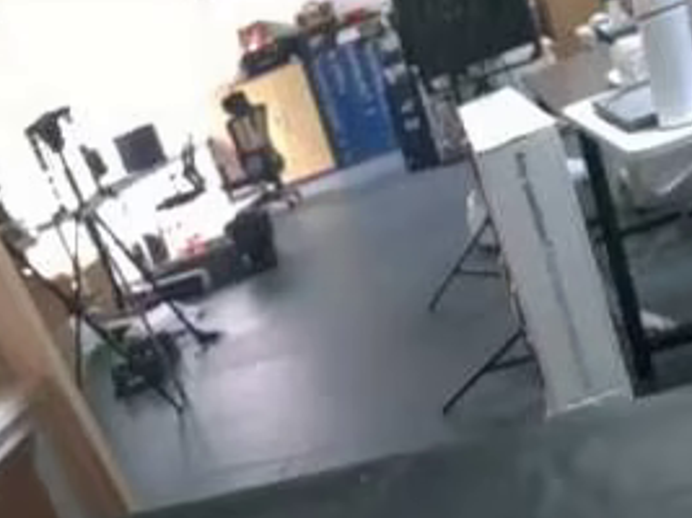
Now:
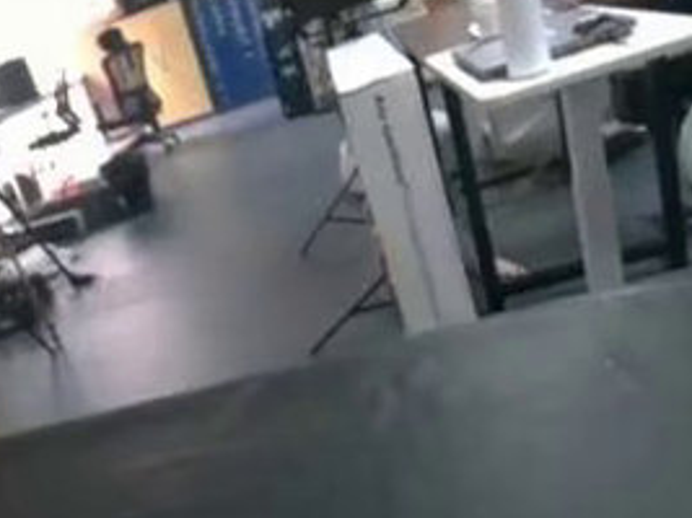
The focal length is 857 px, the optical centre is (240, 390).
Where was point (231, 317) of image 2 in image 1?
[359, 373]
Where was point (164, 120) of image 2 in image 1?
[287, 177]
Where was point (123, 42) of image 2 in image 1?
[246, 104]
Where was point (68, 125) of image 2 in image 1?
[194, 186]
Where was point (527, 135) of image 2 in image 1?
[680, 185]
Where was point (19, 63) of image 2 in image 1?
[148, 129]
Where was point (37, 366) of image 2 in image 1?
[165, 423]
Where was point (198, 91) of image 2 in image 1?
[320, 148]
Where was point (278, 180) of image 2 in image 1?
[404, 233]
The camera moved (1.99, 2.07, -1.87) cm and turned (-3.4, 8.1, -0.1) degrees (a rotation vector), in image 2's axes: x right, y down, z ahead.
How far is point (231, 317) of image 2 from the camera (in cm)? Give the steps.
Same point in image 1: (359, 373)
Lens distortion: small
Without the rotation = (359, 373) rotated by (3.4, -8.1, 0.1) degrees = (237, 322)
Shift in x = 237 - 231 = 6 px, too small to triangulate
Depth ~ 311.9 cm
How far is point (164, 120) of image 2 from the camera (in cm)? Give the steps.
Same point in image 1: (287, 177)
Lens distortion: small
Without the rotation = (287, 177) rotated by (3.4, -8.1, 0.1) degrees = (166, 121)
Shift in x = 166 - 164 = 2 px, too small to triangulate
Depth ~ 594.5 cm
